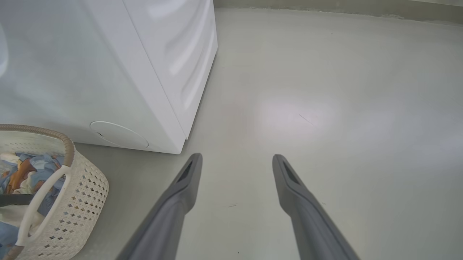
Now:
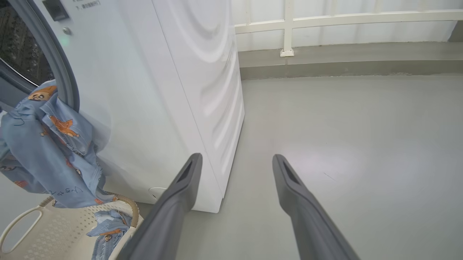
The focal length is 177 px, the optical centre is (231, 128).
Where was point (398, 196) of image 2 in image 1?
[372, 139]
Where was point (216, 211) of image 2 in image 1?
[178, 152]
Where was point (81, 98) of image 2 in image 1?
out of view
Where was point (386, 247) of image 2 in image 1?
[354, 187]
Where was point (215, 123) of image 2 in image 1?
[171, 39]
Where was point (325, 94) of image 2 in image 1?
[311, 31]
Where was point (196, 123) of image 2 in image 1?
[133, 24]
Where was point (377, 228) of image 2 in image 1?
[347, 168]
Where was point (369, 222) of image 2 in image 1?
[340, 163]
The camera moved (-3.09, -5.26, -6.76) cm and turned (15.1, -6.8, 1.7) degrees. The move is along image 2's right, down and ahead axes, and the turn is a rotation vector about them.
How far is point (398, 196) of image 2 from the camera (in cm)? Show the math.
Same point in image 1: (372, 139)
Lens distortion: too large to triangulate
Estimated depth: about 40.2 cm
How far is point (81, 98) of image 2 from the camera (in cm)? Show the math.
Same point in image 1: out of view, so can't triangulate
Estimated depth: about 26.7 cm
